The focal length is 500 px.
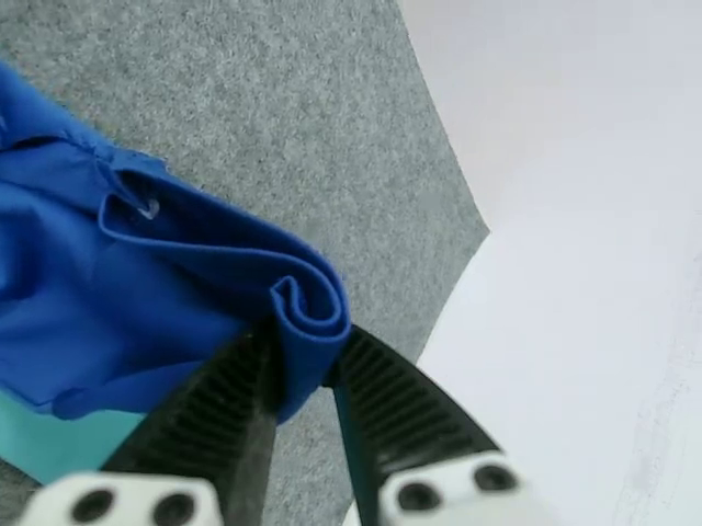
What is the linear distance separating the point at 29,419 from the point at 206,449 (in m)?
0.193

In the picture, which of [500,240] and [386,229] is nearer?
[386,229]

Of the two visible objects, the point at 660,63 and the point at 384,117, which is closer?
the point at 384,117

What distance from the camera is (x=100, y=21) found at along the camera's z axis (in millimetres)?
242

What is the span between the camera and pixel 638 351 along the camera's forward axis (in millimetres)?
453

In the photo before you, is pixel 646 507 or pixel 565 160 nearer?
pixel 646 507

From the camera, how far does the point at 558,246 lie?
1.808 feet

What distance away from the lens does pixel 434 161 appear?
0.490m

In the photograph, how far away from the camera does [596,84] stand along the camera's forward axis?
65.2 centimetres

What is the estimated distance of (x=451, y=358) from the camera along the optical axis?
1.759 ft

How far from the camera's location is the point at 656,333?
17.82 inches

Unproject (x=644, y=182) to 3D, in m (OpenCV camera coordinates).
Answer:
(0.322, -0.082, 0.539)

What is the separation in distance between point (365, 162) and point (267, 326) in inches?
11.78

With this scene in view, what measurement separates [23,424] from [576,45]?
778mm

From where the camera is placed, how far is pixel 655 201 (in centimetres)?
52.1

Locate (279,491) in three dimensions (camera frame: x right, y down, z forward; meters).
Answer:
(-0.054, 0.189, 0.406)

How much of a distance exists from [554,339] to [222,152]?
371 mm
